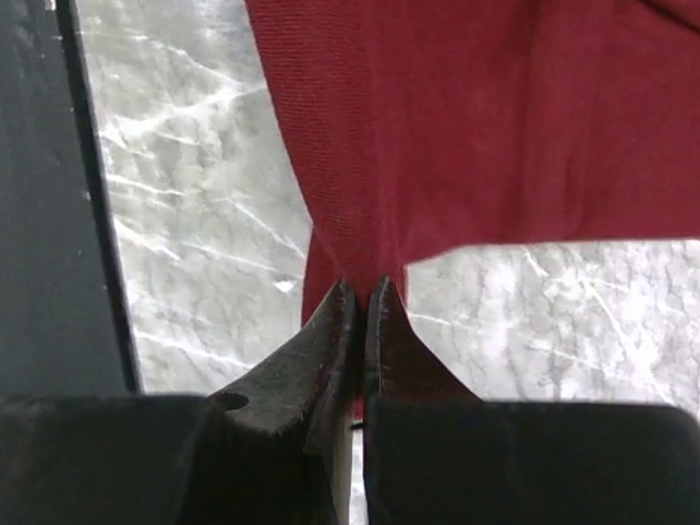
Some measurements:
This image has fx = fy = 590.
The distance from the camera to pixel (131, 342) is 28.6 centimeters.
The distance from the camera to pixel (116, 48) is 24.0 centimeters.
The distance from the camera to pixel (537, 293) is 27.5 centimeters.
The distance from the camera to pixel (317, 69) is 12.9 centimeters.
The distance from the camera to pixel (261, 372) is 9.1 centimeters.
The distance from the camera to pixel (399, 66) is 21.8 centimeters.
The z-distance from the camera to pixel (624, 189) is 24.7 centimeters.
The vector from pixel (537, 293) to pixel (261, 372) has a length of 21.1 centimeters.
